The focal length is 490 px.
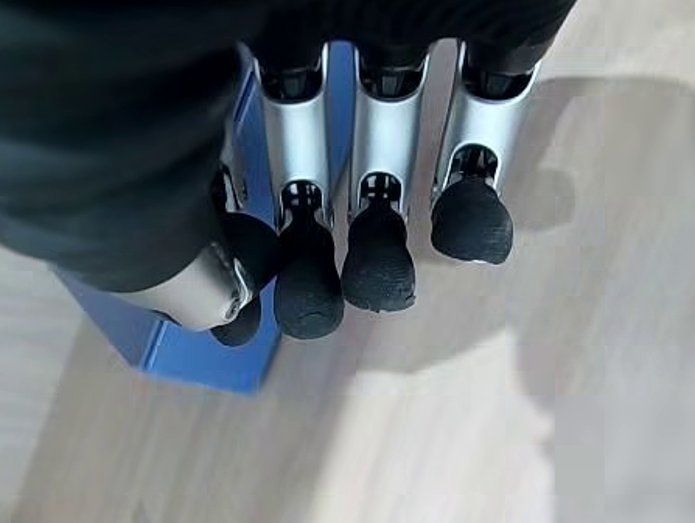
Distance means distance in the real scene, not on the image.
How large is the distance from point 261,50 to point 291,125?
0.033m

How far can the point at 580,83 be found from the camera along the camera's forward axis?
0.163 meters

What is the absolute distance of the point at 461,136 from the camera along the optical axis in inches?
5.09

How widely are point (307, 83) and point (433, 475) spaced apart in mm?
122

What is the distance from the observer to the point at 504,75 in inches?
4.54

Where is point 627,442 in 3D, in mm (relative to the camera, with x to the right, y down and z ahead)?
(71, 47, 133)

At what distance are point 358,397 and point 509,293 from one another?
2.53 inches

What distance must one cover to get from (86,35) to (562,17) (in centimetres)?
7.9

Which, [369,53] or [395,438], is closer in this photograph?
[369,53]

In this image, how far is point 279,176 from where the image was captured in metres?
0.131

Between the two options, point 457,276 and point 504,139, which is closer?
point 504,139

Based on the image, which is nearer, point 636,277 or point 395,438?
point 636,277

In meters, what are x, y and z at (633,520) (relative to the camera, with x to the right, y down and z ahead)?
(0.070, 0.064, 0.127)

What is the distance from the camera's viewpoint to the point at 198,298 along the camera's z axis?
91 mm

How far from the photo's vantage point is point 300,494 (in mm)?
186

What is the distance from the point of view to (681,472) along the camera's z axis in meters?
0.125

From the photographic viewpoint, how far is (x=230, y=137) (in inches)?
4.95
